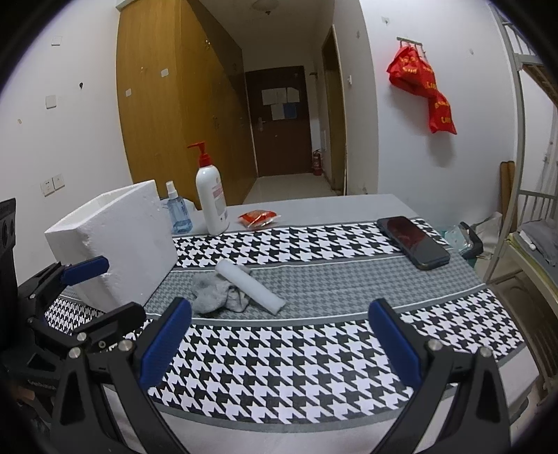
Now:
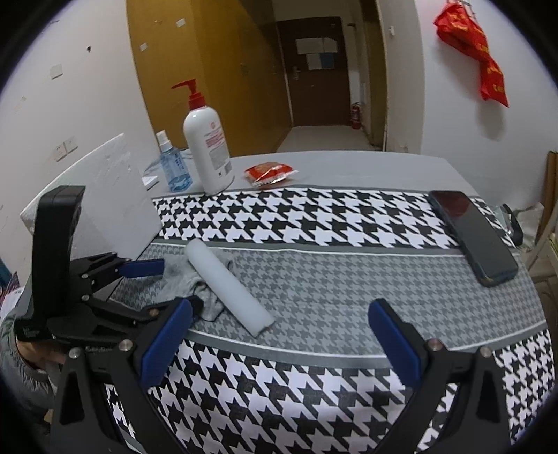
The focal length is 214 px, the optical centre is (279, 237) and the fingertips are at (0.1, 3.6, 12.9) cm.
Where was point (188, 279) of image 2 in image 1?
[222, 285]
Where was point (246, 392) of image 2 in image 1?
[277, 347]
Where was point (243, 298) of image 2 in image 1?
[264, 292]
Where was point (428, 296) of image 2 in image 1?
[380, 280]
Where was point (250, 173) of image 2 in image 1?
[244, 218]
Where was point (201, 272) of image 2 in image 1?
[232, 280]
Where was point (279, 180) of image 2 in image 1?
[267, 223]
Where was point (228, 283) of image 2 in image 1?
[253, 284]
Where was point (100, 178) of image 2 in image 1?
[140, 214]
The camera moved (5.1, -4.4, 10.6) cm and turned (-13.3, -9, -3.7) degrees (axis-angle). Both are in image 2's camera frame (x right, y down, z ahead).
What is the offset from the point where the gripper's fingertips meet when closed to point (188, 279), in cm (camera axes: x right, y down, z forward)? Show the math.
Match in image 1: (222, 285)
Lens distortion: small
Corrected for the turn = (222, 285) rotated by (13.3, 9, 3.7) degrees = (257, 231)
Parallax in x = 257 − 188 = 69 px
Pixels from centre = 257 − 279 = -22 px
Depth = (focal length × move right − pixels from centre × move ahead) / parallax = (214 × 5.1 − (-22) × 10.6) / 69 = (1091.4 − (-233.2)) / 69 = 1324.6 / 69 = 19.2 cm
Right of the camera ≈ -8.7 cm
Down from the camera ≈ 4.1 cm
Offset = (right, down, depth) − fingertips = (-8.7, 4.1, 19.2) − (0.1, 3.6, 12.9) = (-8.8, 0.5, 6.3) cm
Between the fingers? no
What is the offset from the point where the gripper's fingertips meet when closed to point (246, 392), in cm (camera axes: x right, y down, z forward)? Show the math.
Match in image 1: (277, 347)
Lens distortion: too large to triangulate
Estimated depth ≈ 12.5 cm
Right of the camera ≈ -2.4 cm
Down from the camera ≈ 11.2 cm
Offset = (right, down, depth) − fingertips = (-2.4, 11.2, 12.5) − (0.1, 3.6, 12.9) = (-2.5, 7.6, -0.4) cm
Between the fingers? no
